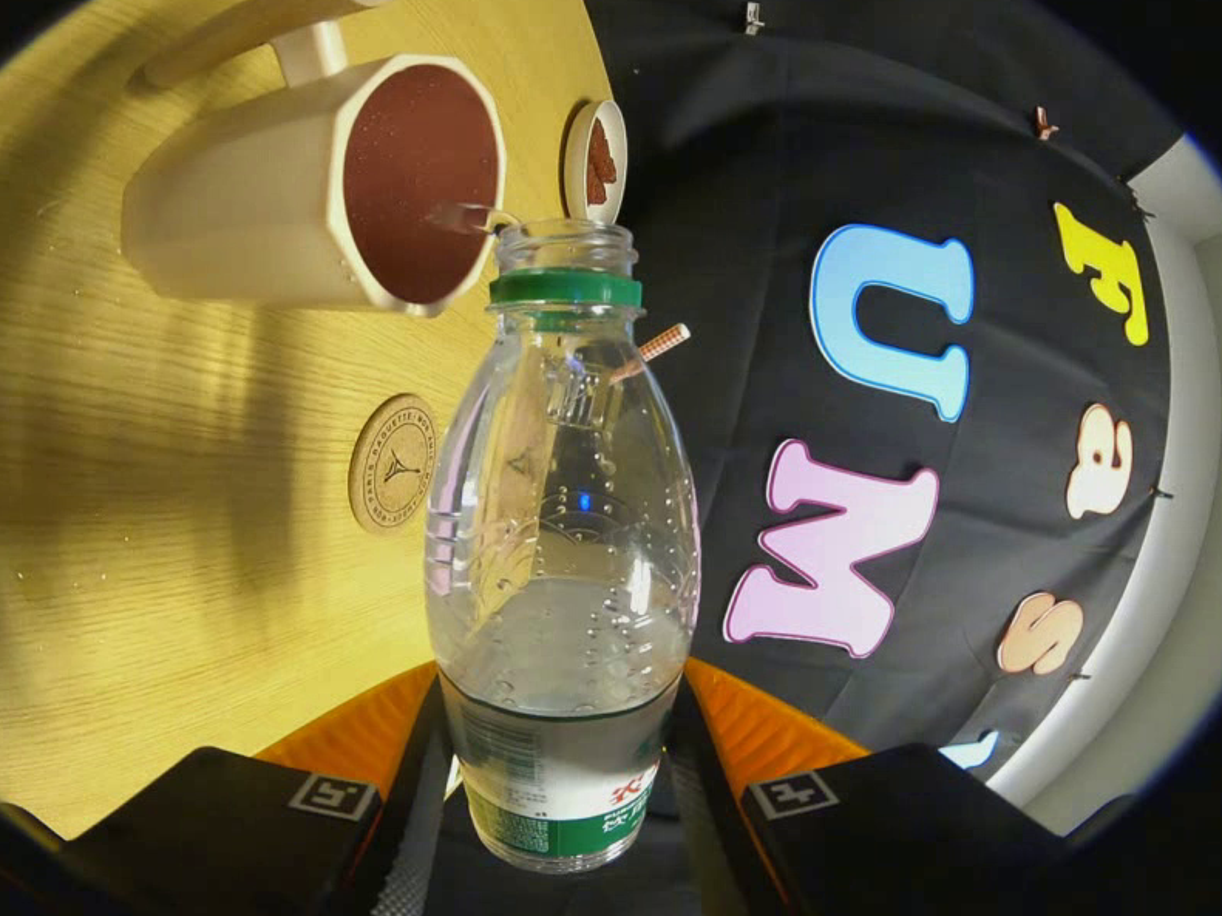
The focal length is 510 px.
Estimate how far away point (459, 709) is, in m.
0.101
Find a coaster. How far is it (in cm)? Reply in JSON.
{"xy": [393, 464], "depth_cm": 29.8}
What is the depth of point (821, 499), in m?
0.677
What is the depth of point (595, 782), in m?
0.096
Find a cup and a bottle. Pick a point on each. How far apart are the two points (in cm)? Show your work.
Cup: at (320, 187), depth ≈ 6.8 cm
Bottle: at (561, 542), depth ≈ 9.0 cm
Difference in the image plane ≈ 8.2 cm
Depth difference = 9.0 - 6.8 = 2.2 cm
Distance = √(difference in the image plane² + depth difference²) = √(8.2² + 2.2²) = 8.5 cm
